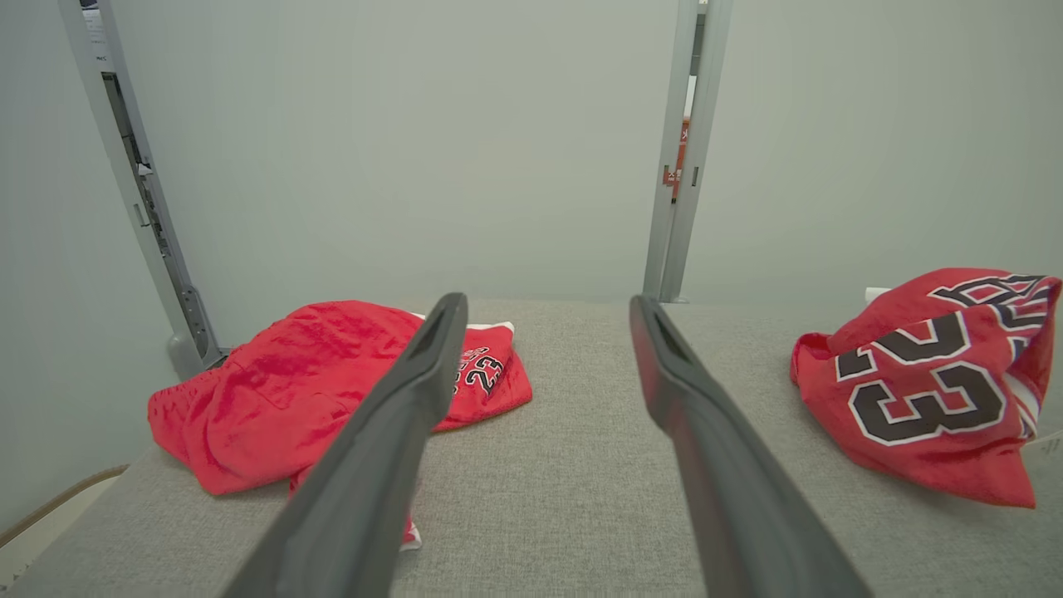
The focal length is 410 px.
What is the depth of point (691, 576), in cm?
21.2
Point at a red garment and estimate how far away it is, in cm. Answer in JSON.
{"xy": [924, 380], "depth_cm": 23.6}
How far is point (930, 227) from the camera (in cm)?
73.6
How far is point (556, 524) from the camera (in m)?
0.238
